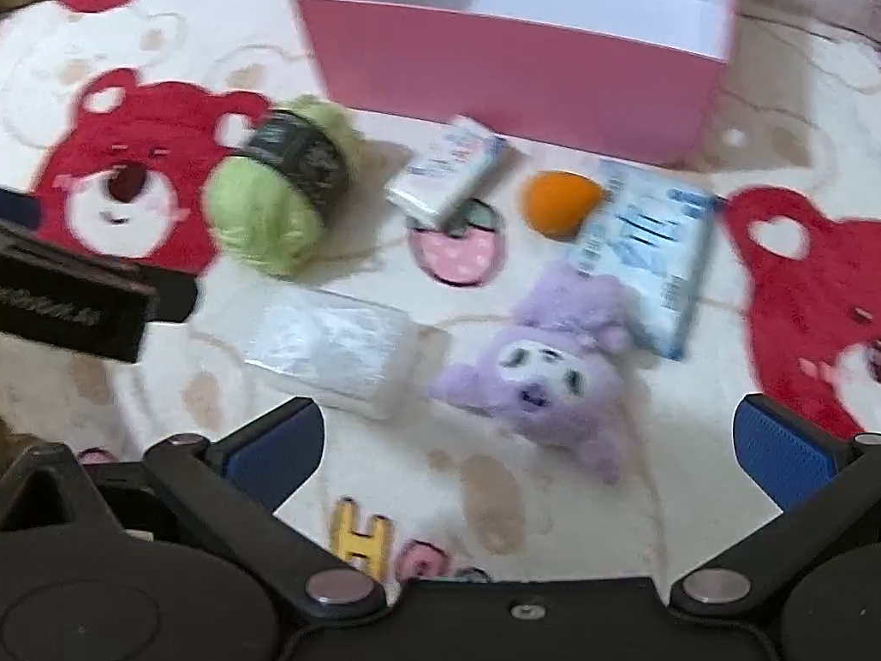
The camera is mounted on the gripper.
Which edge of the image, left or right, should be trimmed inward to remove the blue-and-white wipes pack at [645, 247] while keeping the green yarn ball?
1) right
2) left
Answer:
1)
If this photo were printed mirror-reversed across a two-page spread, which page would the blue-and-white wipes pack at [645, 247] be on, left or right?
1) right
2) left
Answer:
2)
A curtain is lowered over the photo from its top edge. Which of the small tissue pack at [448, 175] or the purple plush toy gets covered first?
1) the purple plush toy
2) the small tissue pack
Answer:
2)
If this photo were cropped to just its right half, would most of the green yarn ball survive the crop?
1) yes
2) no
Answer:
2)
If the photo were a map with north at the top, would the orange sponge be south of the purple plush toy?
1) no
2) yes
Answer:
1)
